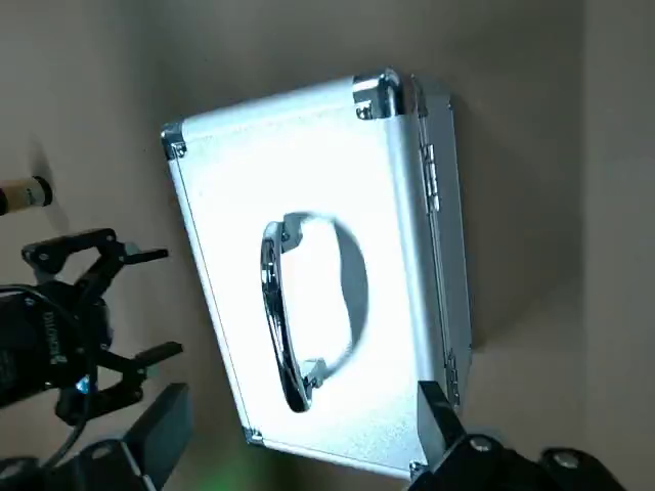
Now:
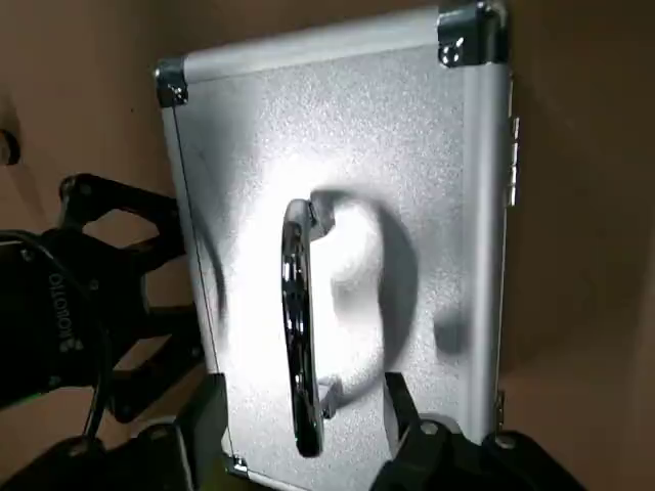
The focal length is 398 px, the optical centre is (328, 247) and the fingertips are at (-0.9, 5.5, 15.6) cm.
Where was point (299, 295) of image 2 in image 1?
[274, 293]
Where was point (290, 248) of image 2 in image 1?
[266, 258]
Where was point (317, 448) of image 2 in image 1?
[303, 406]
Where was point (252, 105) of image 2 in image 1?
[235, 155]
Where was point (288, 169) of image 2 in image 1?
[265, 200]
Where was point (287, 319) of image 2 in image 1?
[268, 313]
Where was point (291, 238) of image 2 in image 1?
[267, 251]
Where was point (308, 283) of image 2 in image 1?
[280, 284]
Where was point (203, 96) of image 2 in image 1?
[198, 150]
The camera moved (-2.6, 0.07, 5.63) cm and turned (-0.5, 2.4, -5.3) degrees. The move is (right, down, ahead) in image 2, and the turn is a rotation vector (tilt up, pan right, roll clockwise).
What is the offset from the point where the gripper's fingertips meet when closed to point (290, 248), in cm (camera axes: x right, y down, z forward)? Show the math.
Match in image 1: (266, 258)
Lens distortion: small
Corrected for the turn = (266, 258) rotated by (0.5, -2.4, 5.3) degrees = (248, 248)
Shift in x = 248 − 290 = -42 px
Pixels from centre = 248 − 328 = -80 px
Depth = (focal length × move right − pixels from centre × move ahead) ÷ shift = (398 × (-2.6) − (-80) × 5.63) ÷ (-42) = (-1034.8 − (-450.4)) ÷ (-42) = -584.4 ÷ (-42) = 13.9 cm
Right of the camera = (x − centre x) × depth ÷ focal length = (290 − 328) × 13.9 ÷ 398 = -1.3 cm
Down from the camera = (y − centre y) × depth ÷ focal length = (248 − 247) × 13.9 ÷ 398 = 0.0 cm
From the fingertips = (right, down, depth) − fingertips = (-1.3, 0.0, 13.9) − (-0.9, 5.5, 15.6) = (-0.4, -5.5, -1.7) cm
Between the fingers? no
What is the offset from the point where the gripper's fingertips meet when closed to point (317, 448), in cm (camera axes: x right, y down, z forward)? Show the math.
Match in image 1: (303, 406)
Lens distortion: small
Corrected for the turn = (303, 406) rotated by (0.5, -2.4, 5.3) degrees = (272, 399)
Shift in y = 399 − 448 = -49 px
Pixels from centre = 399 − 247 = 152 px
Depth = (focal length × move down − pixels from centre × move ahead) ÷ shift = (398 × 0.07 − 152 × 5.63) ÷ (-49) = (27.86 − 855.76) ÷ (-49) = -827.9 ÷ (-49) = 16.9 cm
Right of the camera = (x − centre x) × depth ÷ focal length = (317 − 328) × 16.9 ÷ 398 = -0.5 cm
Down from the camera = (y − centre y) × depth ÷ focal length = (448 − 247) × 16.9 ÷ 398 = 8.5 cm
From the fingertips = (right, down, depth) − fingertips = (-0.5, 8.5, 16.9) − (-0.9, 5.5, 15.6) = (0.4, 3.0, 1.3) cm
Between the fingers? no
